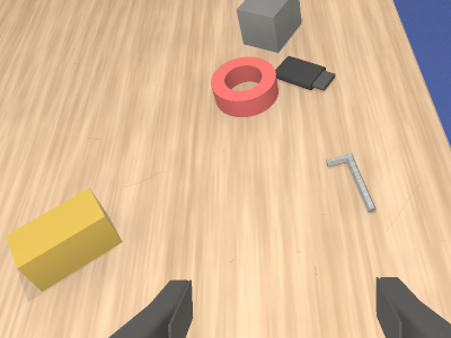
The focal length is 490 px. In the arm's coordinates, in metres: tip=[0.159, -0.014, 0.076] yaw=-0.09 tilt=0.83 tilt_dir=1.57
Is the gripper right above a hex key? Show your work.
Hex key: pixel (356, 178)
Spot straight below the gripper: below the picture
Error right in the picture ≈ 0.039 m
Error up in the picture ≈ 0.147 m
Picture right, in the arm's axes = (cos(yaw), sin(yaw)) = (cos(-0.09), sin(-0.09)) = (0.996, -0.090)
Picture up, in the arm's axes = (-sin(yaw), cos(yaw)) = (0.090, 0.996)
Move = error right * picture right + error up * picture up = 0.039 * (0.996, -0.090) + 0.147 * (0.090, 0.996) = (0.052, 0.143) m
New position = tip + move = (0.159, -0.014) + (0.052, 0.143) = (0.211, 0.129) m
Length of the move = sqrt(0.052^2 + 0.143^2) = 0.152 m
Lined up (within 0.02 m)? 0.152 >= 0.02, so no
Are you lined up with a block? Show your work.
Block: pixel (62, 240)
Spot straight below the gripper: below the picture
Error right in the picture ≈ -0.150 m
Error up in the picture ≈ 0.097 m
Picture right, in the arm's axes = (cos(yaw), sin(yaw)) = (cos(-0.09), sin(-0.09)) = (0.996, -0.090)
Picture up, in the arm's axes = (-sin(yaw), cos(yaw)) = (0.090, 0.996)
Move = error right * picture right + error up * picture up = -0.150 * (0.996, -0.090) + 0.097 * (0.090, 0.996) = (-0.141, 0.110) m
New position = tip + move = (0.159, -0.014) + (-0.141, 0.110) = (0.018, 0.096) m
Length of the move = sqrt((-0.141)^2 + 0.110^2) = 0.179 m
Lined up (within 0.02 m)? 0.179 >= 0.02, so no
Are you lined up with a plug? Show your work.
Plug: pixel (303, 73)
Spot straight below the gripper: below the picture
Error right in the picture ≈ 0.008 m
Error up in the picture ≈ 0.259 m
Picture right, in the arm's axes = (cos(yaw), sin(yaw)) = (cos(-0.09), sin(-0.09)) = (0.996, -0.090)
Picture up, in the arm's axes = (-sin(yaw), cos(yaw)) = (0.090, 0.996)
Move = error right * picture right + error up * picture up = 0.008 * (0.996, -0.090) + 0.259 * (0.090, 0.996) = (0.031, 0.257) m
New position = tip + move = (0.159, -0.014) + (0.031, 0.257) = (0.190, 0.243) m
Length of the move = sqrt(0.031^2 + 0.257^2) = 0.259 m
Lined up (within 0.02 m)? 0.259 >= 0.02, so no
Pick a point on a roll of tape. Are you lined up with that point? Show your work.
Roll of tape: pixel (241, 74)
Spot straight below the gripper: below the picture
Error right in the picture ≈ -0.046 m
Error up in the picture ≈ 0.266 m
Picture right, in the arm's axes = (cos(yaw), sin(yaw)) = (cos(-0.09), sin(-0.09)) = (0.996, -0.090)
Picture up, in the arm's axes = (-sin(yaw), cos(yaw)) = (0.090, 0.996)
Move = error right * picture right + error up * picture up = -0.046 * (0.996, -0.090) + 0.266 * (0.090, 0.996) = (-0.022, 0.269) m
New position = tip + move = (0.159, -0.014) + (-0.022, 0.269) = (0.137, 0.255) m
Length of the move = sqrt((-0.022)^2 + 0.269^2) = 0.270 m
Lined up (within 0.02 m)? 0.270 >= 0.02, so no
